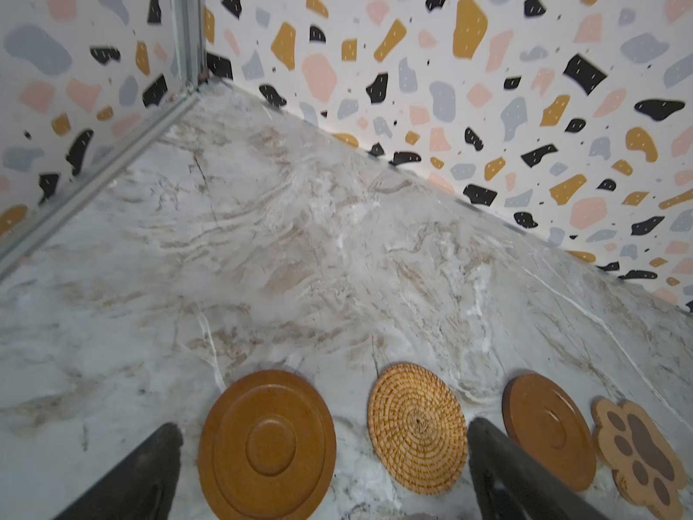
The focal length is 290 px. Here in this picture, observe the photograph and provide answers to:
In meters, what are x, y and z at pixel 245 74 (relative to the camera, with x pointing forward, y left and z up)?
(0.475, 0.167, 0.283)

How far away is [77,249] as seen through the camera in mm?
250

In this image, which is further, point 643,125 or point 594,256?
point 594,256

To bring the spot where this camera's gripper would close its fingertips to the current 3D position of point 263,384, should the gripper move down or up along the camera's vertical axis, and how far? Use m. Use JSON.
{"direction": "down", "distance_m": 0.047}

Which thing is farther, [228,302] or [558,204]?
[558,204]

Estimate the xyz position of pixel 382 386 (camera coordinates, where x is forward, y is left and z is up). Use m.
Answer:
(0.289, -0.034, -0.118)

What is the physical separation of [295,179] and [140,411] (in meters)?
0.301

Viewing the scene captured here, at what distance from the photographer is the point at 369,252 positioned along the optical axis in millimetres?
380

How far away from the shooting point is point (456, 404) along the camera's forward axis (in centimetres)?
30.9

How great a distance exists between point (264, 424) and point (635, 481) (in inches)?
16.29

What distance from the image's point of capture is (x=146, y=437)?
0.203m

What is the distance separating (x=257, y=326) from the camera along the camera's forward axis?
0.911ft

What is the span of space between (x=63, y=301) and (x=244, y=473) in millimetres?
201

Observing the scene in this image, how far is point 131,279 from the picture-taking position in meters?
0.255

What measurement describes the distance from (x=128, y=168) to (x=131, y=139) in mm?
100

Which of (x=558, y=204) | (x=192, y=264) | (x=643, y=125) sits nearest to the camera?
(x=192, y=264)

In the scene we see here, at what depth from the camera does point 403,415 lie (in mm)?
282

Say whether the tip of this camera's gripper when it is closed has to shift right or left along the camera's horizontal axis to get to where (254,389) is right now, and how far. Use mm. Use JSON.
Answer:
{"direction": "left", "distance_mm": 72}

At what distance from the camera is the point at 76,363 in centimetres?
20.8

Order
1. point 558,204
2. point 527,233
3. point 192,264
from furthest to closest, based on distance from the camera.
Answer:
point 527,233
point 558,204
point 192,264

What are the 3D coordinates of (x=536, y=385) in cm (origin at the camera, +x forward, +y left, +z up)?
(35.7, -22.1, -13.8)

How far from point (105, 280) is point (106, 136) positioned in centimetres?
22.0

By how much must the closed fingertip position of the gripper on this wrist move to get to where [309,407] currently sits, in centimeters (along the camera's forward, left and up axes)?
(15.8, 2.6, -6.8)

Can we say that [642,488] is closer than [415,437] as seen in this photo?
No

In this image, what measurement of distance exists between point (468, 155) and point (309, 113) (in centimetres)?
27.5

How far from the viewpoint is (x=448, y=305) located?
0.383m

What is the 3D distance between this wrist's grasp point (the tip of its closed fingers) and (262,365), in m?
0.187
